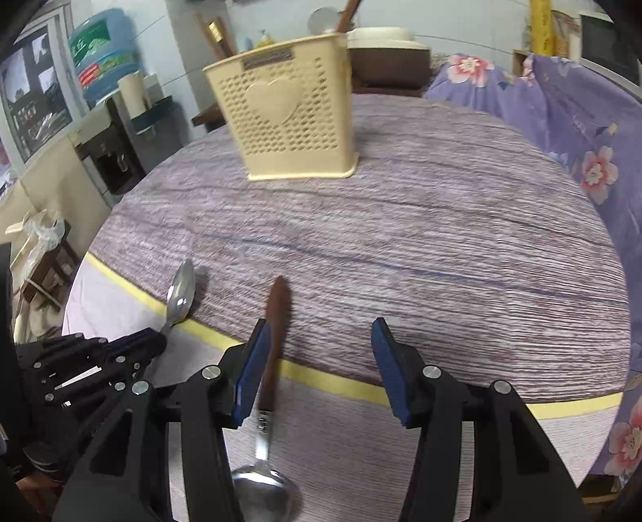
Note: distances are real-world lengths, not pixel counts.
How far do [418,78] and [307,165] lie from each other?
1.764ft

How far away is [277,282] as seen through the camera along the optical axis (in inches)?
7.07

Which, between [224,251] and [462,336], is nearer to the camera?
[462,336]

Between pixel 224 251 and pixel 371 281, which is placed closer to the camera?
pixel 371 281

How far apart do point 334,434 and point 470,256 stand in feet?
0.515

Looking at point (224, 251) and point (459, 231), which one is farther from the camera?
point (224, 251)

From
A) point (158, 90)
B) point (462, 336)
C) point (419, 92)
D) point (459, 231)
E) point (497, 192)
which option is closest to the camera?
point (462, 336)

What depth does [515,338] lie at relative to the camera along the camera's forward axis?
0.123 m

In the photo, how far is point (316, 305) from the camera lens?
0.169 metres

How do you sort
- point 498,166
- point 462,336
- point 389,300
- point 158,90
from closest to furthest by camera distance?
point 462,336, point 389,300, point 498,166, point 158,90

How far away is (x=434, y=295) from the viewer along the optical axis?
0.517ft

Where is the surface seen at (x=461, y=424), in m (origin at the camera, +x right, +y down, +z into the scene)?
(0.038, 0.045, 0.050)

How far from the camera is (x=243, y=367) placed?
8.0 cm

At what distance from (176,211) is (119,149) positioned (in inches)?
29.64

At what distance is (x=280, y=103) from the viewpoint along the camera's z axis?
0.677 feet

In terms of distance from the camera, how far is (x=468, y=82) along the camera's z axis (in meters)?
0.450

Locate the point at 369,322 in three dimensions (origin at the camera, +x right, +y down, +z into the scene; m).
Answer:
(0.031, 0.039, 0.155)

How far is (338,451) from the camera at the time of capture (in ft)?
0.347

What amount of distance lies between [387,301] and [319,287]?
0.160 feet

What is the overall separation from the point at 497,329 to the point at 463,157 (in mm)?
231

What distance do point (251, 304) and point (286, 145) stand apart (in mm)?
171

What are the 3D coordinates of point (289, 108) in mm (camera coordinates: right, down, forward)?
(-31, -147, 210)

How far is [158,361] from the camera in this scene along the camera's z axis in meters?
0.155
